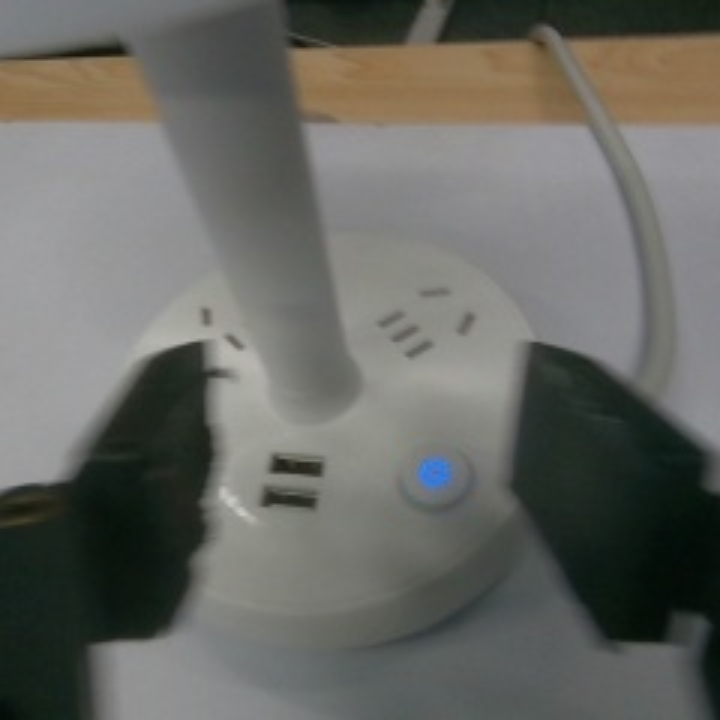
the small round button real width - 1.5cm
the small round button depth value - 14.8cm
